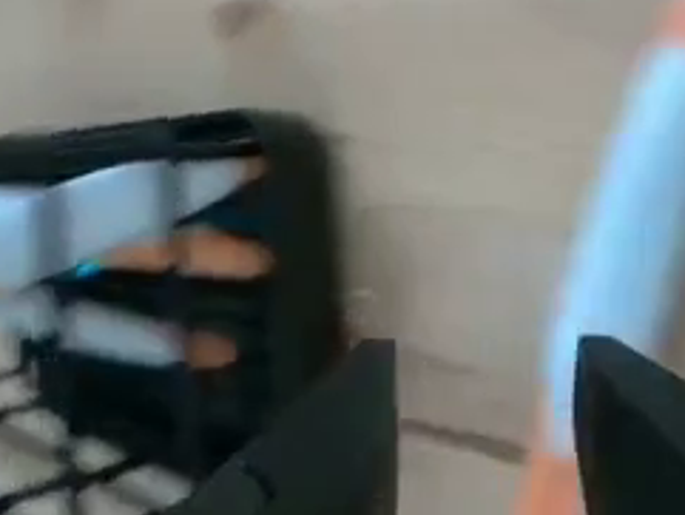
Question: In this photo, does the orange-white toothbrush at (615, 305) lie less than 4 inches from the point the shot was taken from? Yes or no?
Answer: No

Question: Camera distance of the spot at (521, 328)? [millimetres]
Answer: The spot at (521, 328) sits about 150 millimetres away.

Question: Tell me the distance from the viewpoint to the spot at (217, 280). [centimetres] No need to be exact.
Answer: 18 centimetres or so.

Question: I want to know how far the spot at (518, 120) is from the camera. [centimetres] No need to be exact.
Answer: It's about 15 centimetres away.

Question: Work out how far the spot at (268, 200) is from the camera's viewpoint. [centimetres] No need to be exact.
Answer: About 17 centimetres.

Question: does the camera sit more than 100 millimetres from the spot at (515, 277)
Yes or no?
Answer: Yes

